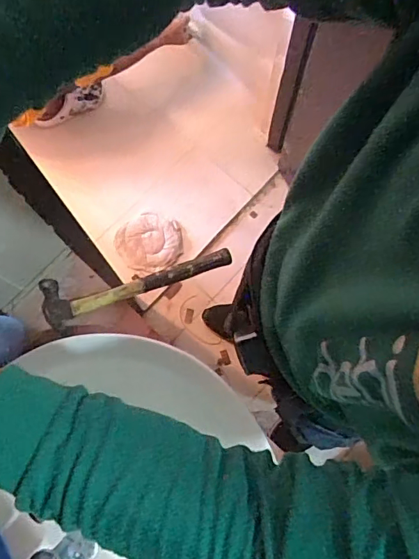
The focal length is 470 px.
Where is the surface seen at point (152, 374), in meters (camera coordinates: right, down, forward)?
(-0.077, 0.127, 0.628)

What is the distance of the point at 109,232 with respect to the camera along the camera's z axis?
141.5cm

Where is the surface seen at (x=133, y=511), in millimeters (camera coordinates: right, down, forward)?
(-43, 131, 263)

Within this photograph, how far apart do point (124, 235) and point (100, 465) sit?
117.9 cm

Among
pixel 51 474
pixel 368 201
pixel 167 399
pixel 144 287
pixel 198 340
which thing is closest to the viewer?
pixel 51 474

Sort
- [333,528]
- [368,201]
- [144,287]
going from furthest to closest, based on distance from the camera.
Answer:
[144,287], [368,201], [333,528]

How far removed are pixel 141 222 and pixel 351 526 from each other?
1.250m

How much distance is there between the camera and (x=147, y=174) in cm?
148.9

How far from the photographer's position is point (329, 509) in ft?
0.794

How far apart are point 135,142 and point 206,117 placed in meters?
0.226

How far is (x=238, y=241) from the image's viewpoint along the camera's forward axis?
1413 millimetres

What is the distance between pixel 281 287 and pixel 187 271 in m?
0.240

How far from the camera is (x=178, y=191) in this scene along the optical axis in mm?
1423

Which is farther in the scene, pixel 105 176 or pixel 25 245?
pixel 105 176

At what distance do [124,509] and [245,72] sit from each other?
126.6 cm

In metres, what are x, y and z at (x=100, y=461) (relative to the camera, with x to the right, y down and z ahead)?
(-0.063, 0.106, 0.272)

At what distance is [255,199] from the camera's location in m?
1.433

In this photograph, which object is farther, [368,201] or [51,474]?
[368,201]

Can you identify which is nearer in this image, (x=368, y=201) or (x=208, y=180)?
(x=368, y=201)

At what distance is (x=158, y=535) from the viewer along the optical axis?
0.260 metres

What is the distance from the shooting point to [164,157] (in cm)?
146.5

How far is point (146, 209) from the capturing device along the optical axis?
1.425 m

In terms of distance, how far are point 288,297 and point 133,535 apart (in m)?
0.286
